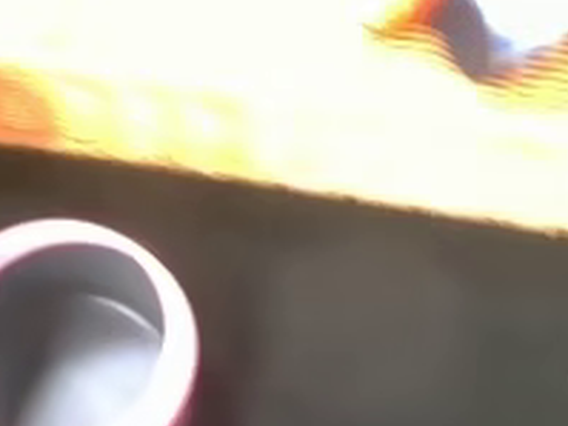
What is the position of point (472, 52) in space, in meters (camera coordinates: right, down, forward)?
(0.078, -0.066, 0.408)

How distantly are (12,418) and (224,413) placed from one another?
3.27 inches

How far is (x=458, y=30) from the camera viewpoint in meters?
0.41

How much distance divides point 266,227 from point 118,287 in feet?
0.24

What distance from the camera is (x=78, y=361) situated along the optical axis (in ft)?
1.19

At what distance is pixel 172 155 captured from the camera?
0.39m

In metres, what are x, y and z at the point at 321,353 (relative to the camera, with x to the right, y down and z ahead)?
(0.014, 0.056, 0.371)

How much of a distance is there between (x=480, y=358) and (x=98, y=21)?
9.08 inches

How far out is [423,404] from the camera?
1.189 feet

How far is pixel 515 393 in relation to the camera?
367 mm

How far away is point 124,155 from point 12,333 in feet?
0.29

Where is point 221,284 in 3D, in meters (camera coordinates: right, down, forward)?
(-0.027, 0.030, 0.383)

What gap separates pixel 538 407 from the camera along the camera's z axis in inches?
14.35

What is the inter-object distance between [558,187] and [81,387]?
7.96 inches

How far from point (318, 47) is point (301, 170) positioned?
0.07 metres

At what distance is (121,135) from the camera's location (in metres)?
0.39

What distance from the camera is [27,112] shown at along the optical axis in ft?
1.24

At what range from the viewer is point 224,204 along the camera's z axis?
400 millimetres
